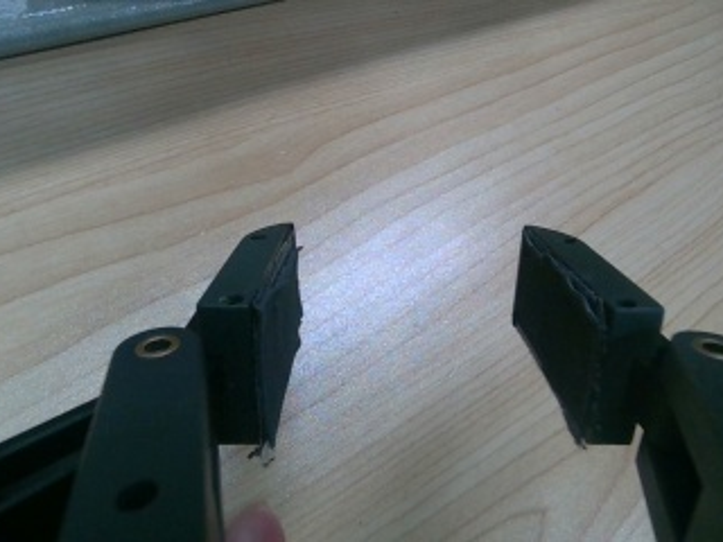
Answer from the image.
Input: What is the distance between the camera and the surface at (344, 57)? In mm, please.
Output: 191
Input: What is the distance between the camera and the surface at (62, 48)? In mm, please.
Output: 163
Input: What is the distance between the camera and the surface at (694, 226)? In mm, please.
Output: 189
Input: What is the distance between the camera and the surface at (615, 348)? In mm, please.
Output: 75
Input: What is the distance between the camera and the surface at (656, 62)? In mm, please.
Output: 240
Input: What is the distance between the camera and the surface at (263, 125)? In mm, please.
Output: 167
